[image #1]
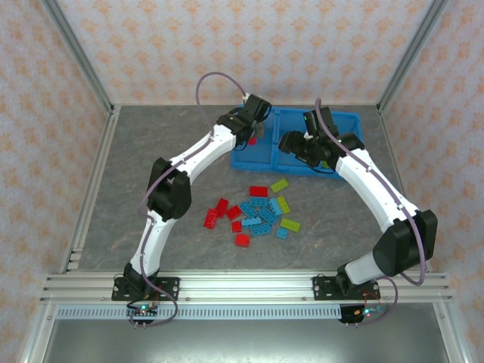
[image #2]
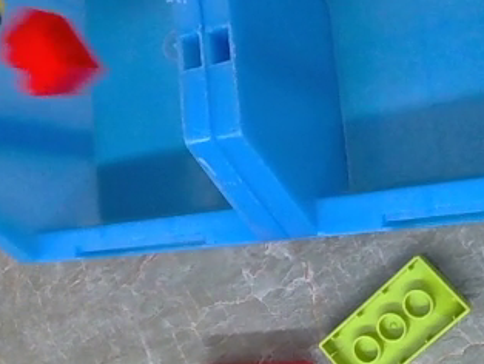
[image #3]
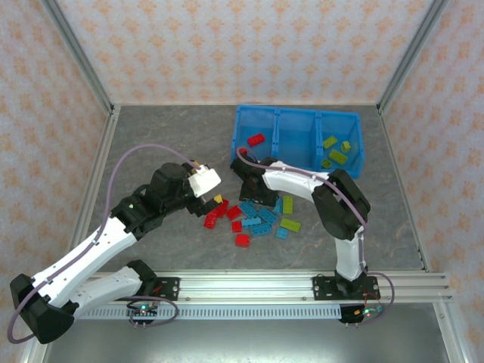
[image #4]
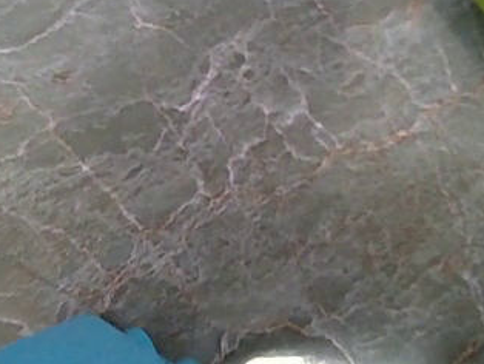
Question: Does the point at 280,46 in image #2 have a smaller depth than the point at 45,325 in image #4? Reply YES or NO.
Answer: NO.

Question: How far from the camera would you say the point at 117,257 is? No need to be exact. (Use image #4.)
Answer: 10 cm.

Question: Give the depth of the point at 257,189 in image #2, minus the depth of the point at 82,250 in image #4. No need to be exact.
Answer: 12 cm.

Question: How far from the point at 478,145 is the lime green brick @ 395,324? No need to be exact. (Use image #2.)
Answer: 9 cm.

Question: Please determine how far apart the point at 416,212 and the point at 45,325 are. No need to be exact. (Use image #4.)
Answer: 7 cm.

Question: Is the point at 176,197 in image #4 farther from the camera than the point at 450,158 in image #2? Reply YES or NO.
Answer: NO.

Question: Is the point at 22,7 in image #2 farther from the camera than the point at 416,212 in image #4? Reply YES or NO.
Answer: YES.

